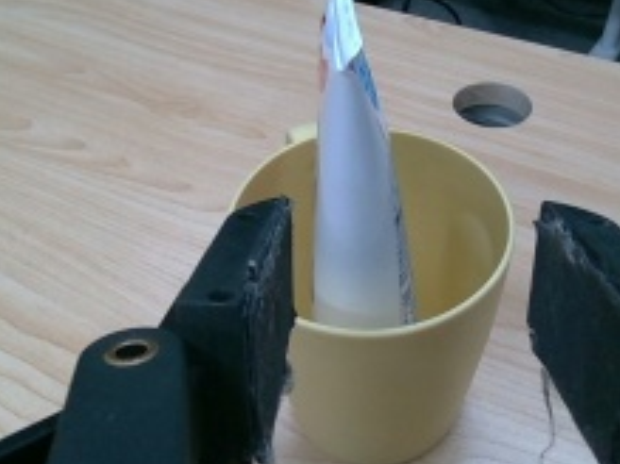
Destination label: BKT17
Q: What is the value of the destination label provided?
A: BKT17
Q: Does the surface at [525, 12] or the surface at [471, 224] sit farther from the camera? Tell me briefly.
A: I think the surface at [525, 12].
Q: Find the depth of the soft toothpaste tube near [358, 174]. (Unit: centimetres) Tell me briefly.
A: It's 15.4 cm away.
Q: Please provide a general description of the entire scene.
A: A yellow cup stands on a table with a light wood-grain surface, and a white, tube-like item is upright inside it. Two dark gripper jaws are open on either side of the view. A round hole is visible in the tabletop behind the cup.
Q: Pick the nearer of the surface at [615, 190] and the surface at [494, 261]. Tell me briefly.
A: The surface at [494, 261], it seems.
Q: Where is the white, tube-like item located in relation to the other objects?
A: The white, tube-like item is standing inside the yellow cup.
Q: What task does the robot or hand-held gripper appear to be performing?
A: Placing or retrieving a tube
